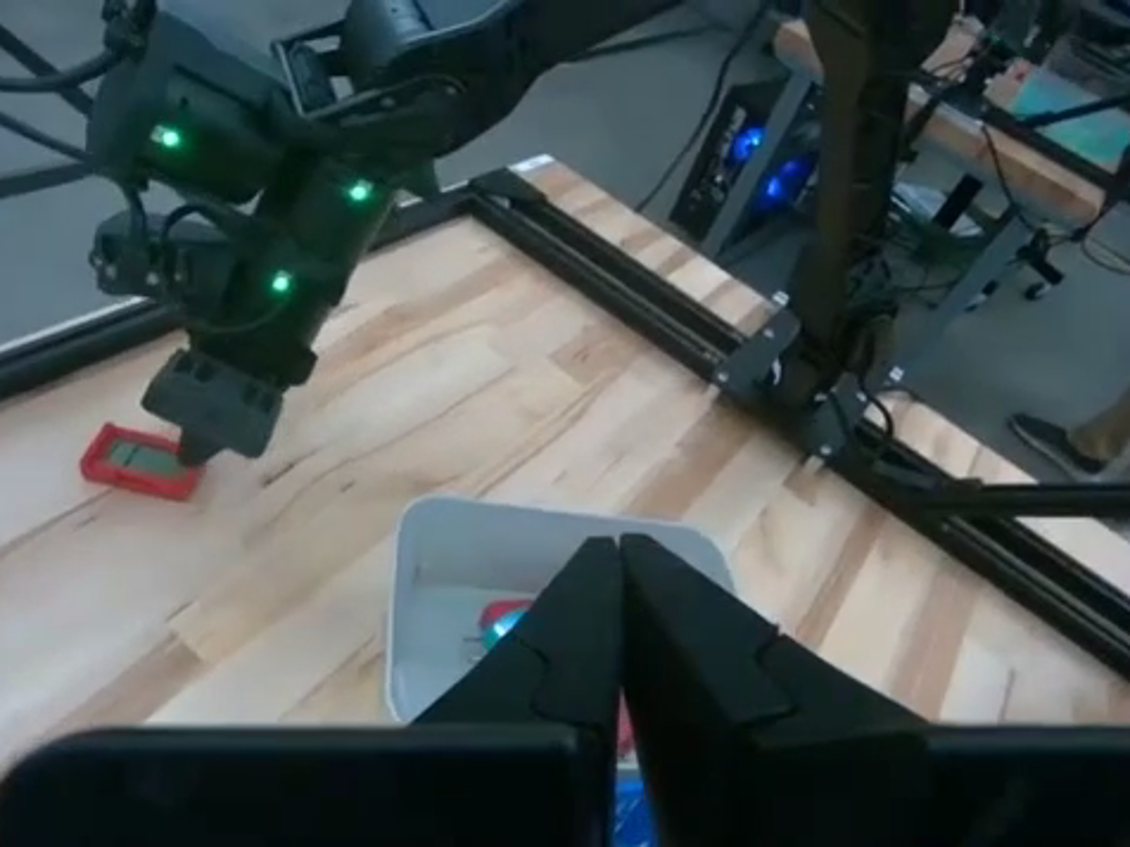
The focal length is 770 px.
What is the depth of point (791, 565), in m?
0.58
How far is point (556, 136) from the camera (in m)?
2.85
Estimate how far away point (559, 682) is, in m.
0.06
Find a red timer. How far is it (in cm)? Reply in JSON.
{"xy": [129, 461], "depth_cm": 46.3}
